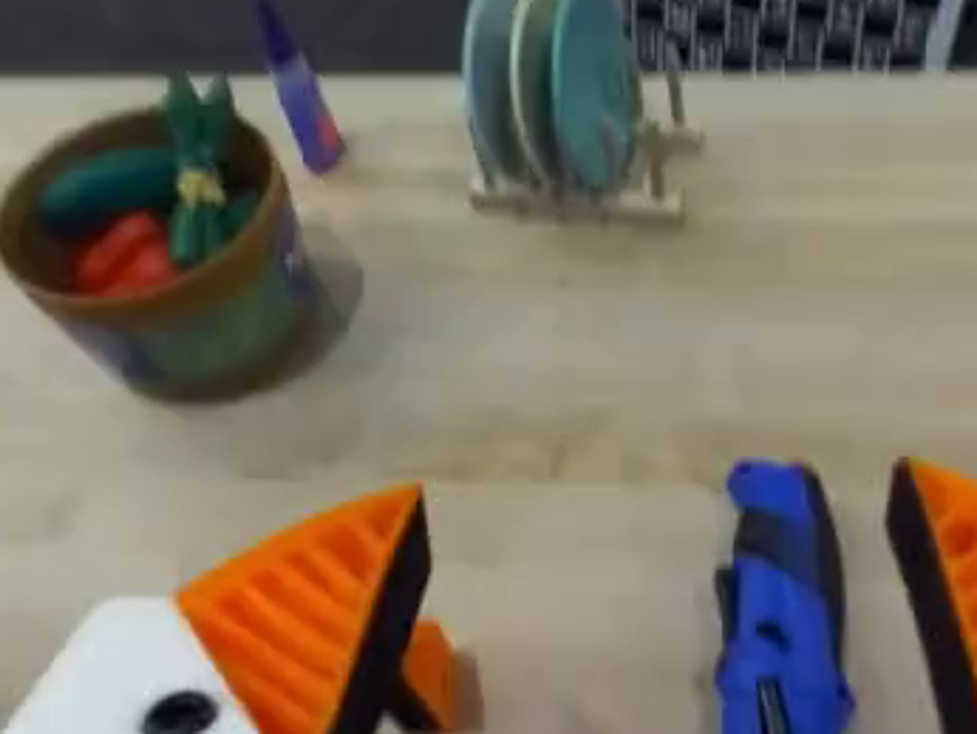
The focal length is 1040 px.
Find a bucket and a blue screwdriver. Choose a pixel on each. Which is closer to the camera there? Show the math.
Bucket: pixel (202, 335), depth ~ 50.4 cm
Blue screwdriver: pixel (780, 687), depth ~ 40.6 cm
Comparison: 40.6 < 50.4
Answer: blue screwdriver
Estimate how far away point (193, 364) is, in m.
0.518
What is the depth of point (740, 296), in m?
0.570
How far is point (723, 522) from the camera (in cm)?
49.3
